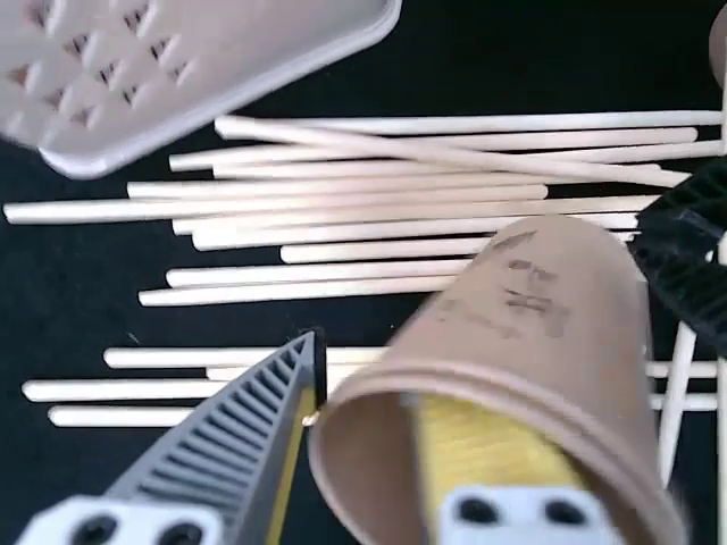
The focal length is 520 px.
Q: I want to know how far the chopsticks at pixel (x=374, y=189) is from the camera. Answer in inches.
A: Looks like 7.3 inches.
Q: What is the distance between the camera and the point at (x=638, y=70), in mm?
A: Roughly 191 millimeters from the viewpoint.
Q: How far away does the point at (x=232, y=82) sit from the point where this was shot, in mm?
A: Around 178 millimeters.
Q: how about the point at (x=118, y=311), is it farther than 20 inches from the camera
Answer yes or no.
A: no
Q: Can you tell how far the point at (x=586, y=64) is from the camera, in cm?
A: Roughly 19.1 centimeters.
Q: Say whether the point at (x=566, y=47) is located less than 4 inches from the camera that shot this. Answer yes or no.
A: no
